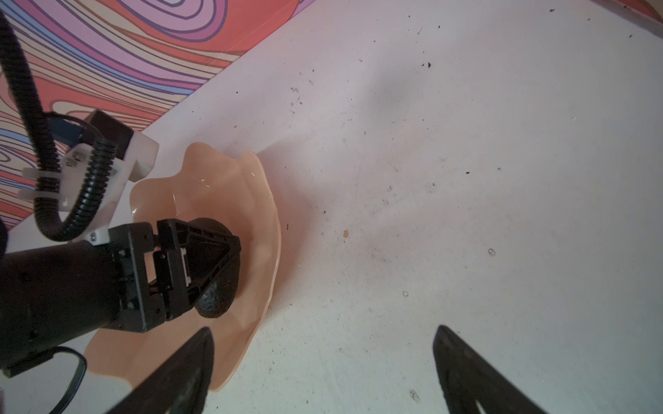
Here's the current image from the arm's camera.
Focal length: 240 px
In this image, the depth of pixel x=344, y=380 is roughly 8.1 inches.
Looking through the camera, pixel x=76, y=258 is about 5.4 inches away.
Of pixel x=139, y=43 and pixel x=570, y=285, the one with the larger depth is pixel x=139, y=43.
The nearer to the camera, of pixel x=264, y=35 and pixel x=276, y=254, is pixel x=276, y=254.
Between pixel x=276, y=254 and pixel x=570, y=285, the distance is 8.7 inches.
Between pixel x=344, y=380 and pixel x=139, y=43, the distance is 22.1 inches.
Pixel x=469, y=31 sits 11.0 inches from the camera.
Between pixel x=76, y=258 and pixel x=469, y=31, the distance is 16.2 inches.
